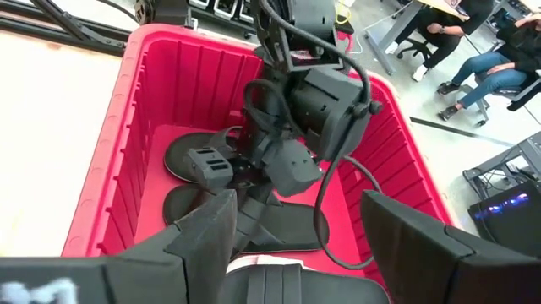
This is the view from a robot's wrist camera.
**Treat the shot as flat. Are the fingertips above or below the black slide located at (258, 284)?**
above

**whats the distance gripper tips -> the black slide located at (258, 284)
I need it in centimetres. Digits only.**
27.2

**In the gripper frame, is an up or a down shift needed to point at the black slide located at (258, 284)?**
down

